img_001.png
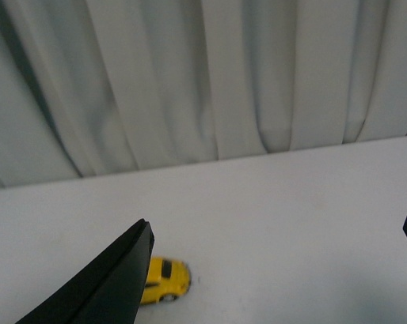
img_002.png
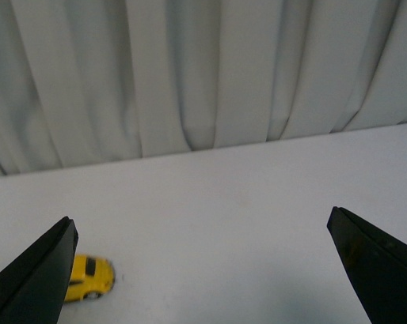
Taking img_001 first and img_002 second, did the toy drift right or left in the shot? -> left
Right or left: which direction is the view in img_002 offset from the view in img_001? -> right
